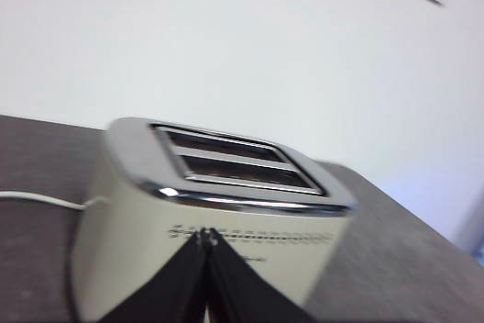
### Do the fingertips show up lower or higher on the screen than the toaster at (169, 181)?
lower

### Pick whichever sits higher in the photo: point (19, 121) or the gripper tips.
point (19, 121)

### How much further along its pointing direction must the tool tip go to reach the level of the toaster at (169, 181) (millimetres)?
181 millimetres

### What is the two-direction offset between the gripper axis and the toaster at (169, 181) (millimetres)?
left 29 millimetres / down 58 millimetres

